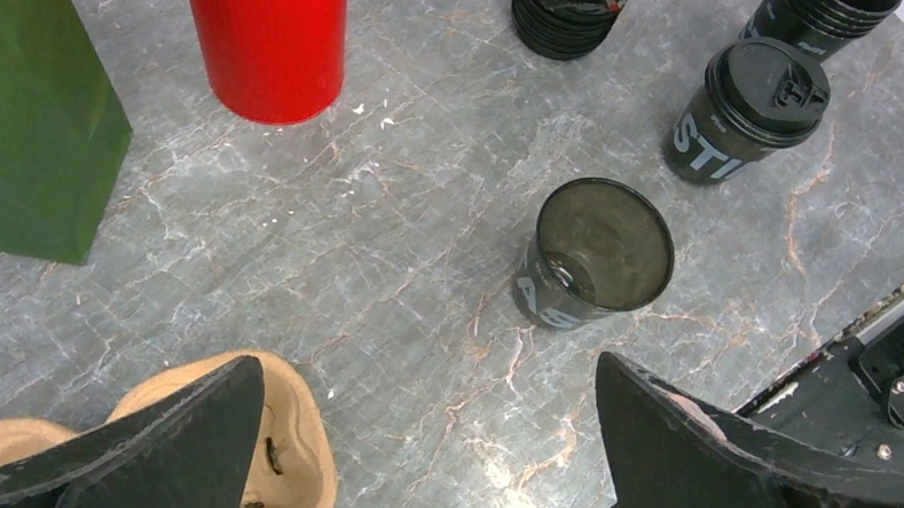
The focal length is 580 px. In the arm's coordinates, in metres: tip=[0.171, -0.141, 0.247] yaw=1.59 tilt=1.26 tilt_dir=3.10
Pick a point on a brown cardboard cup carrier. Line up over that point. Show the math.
Brown cardboard cup carrier: pixel (288, 469)
Spot straight below the gripper: (368, 460)
Offset right in the image ≈ -0.046 m
Offset up in the image ≈ -0.010 m
Image right, in the arm's axes = (cos(yaw), sin(yaw)) = (cos(1.59), sin(1.59)) = (-0.019, 1.000)
Image up, in the arm's axes = (-sin(yaw), cos(yaw)) = (-1.000, -0.019)
Move = offset right × image right + offset up × image up = -0.046 × (-0.019, 1.000) + (-0.010) × (-1.000, -0.019) = (0.011, -0.046) m
Target = tip + move = (0.171, -0.141) + (0.011, -0.046) = (0.182, -0.187) m
Distance to move = √(0.011² + (-0.046)²) = 0.047 m
Lined up to begin with (within 0.02 m)? 0.047 ≥ 0.02, so no
